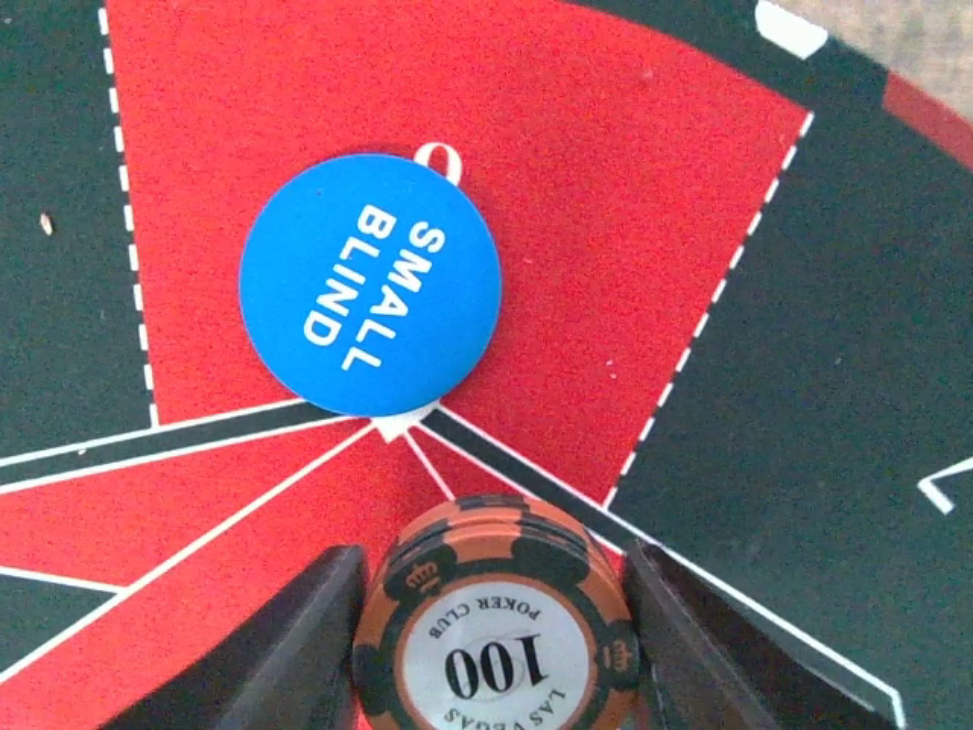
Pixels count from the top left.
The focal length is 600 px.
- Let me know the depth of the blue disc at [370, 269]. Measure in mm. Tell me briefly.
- In camera coordinates, the blue disc at [370, 269] has a depth of 110 mm.
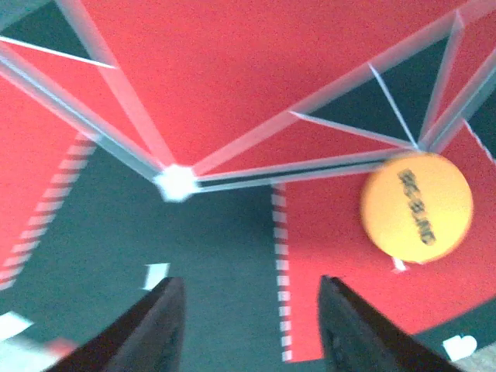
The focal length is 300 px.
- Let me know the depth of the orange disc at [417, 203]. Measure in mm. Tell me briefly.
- In camera coordinates, the orange disc at [417, 203] has a depth of 134 mm.
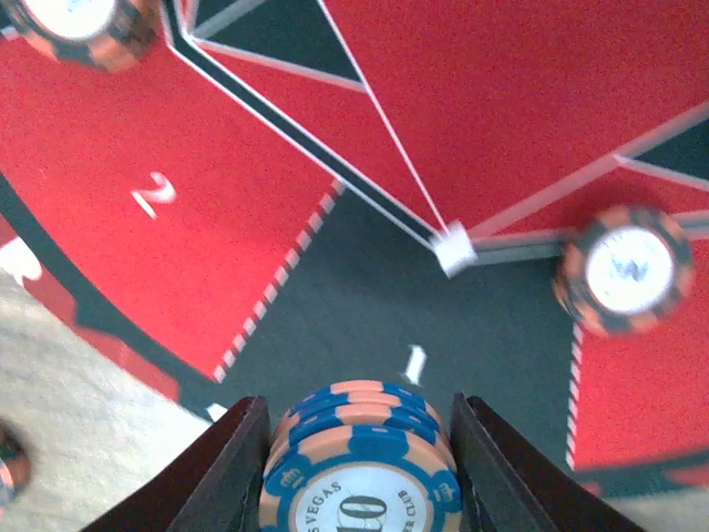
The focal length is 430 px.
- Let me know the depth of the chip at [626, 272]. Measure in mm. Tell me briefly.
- In camera coordinates, the chip at [626, 272] has a depth of 137 mm.
